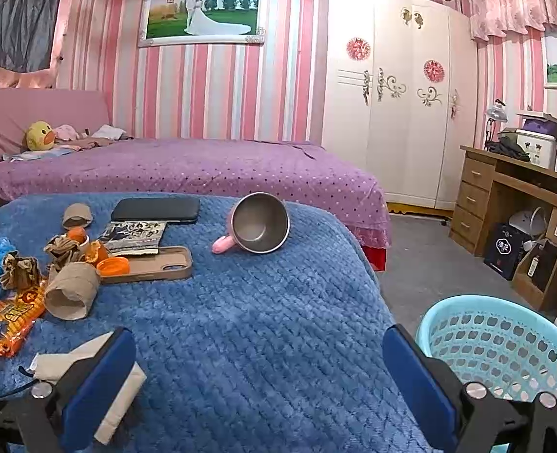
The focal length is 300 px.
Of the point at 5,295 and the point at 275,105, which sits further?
the point at 275,105

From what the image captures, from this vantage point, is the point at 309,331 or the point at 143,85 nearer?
the point at 309,331

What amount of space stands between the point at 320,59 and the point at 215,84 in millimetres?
1074

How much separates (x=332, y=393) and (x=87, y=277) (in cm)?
24.4

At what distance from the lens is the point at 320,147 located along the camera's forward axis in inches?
95.32

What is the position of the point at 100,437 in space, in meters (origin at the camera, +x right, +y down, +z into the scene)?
(-0.099, 0.119, 0.117)

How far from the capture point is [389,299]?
124.6 cm

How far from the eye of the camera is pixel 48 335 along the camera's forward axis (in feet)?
0.624

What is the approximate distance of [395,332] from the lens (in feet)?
0.326

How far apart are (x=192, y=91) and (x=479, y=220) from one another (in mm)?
2829

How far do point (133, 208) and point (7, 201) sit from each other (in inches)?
48.82

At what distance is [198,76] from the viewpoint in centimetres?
273.3

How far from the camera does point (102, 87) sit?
2649 millimetres

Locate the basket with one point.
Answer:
[510,353]

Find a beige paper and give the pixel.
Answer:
(126, 397)

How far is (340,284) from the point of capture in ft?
1.102

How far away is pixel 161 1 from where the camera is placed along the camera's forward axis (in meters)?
2.374

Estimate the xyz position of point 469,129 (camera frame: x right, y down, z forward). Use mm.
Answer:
(1892, -966, 2410)

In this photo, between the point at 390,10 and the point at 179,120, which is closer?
the point at 390,10
